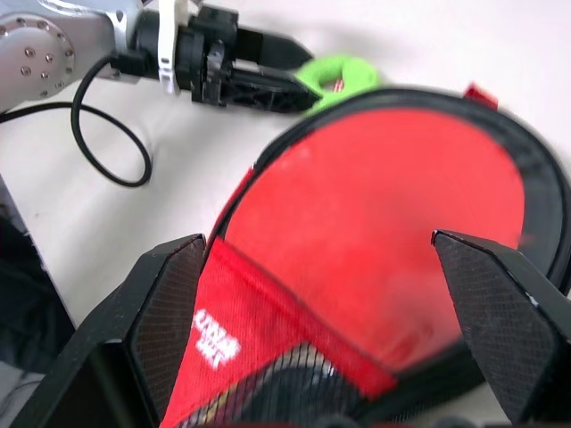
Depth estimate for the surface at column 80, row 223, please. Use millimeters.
Looks like 285mm.
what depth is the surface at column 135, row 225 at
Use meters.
Roughly 0.269m.
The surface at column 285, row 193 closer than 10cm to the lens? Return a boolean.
False
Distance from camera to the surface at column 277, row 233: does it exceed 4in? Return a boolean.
True
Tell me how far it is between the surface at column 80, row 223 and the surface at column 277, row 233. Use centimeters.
My estimate is 18.1cm.
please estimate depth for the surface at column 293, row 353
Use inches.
It's roughly 6.3in from the lens.
